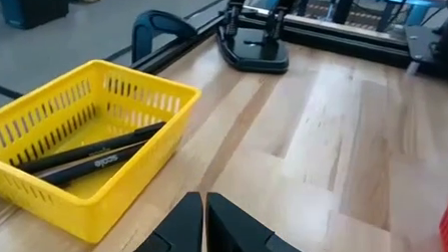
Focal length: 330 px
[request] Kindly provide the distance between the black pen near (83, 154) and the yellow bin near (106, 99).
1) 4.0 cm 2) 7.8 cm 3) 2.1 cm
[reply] 2) 7.8 cm
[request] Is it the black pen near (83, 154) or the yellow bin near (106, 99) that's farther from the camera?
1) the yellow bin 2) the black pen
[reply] 1) the yellow bin
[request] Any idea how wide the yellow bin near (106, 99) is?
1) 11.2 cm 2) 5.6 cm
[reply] 1) 11.2 cm
